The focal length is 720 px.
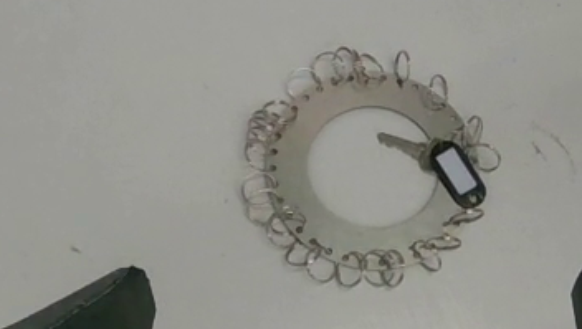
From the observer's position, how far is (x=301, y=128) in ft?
1.542

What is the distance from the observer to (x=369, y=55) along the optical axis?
48.8 centimetres

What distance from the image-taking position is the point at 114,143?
473 mm

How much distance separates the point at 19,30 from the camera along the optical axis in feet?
1.669

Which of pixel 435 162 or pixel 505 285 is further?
pixel 435 162

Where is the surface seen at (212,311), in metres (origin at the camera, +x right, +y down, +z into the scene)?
(-0.045, 0.087, 0.429)

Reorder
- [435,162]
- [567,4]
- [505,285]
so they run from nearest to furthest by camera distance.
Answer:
[505,285], [435,162], [567,4]

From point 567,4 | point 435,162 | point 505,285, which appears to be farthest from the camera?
point 567,4

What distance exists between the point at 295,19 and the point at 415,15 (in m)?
0.084

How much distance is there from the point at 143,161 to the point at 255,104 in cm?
8.0

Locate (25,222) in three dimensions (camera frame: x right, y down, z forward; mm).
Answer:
(-160, 36, 457)

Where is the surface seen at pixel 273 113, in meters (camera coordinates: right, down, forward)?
(-0.010, -0.033, 0.476)

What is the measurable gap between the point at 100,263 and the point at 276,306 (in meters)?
0.110

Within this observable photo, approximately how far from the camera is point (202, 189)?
1.502 feet

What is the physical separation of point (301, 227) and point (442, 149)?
4.06 inches

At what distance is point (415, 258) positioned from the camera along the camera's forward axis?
434mm

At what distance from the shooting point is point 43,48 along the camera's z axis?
50.2cm

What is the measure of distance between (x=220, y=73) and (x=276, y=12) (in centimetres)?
6.0

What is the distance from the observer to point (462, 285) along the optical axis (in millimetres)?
426

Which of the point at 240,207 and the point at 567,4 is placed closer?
the point at 240,207

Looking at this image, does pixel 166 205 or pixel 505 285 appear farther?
pixel 166 205

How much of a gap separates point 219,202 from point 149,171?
0.049 m

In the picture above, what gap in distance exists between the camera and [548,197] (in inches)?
17.47
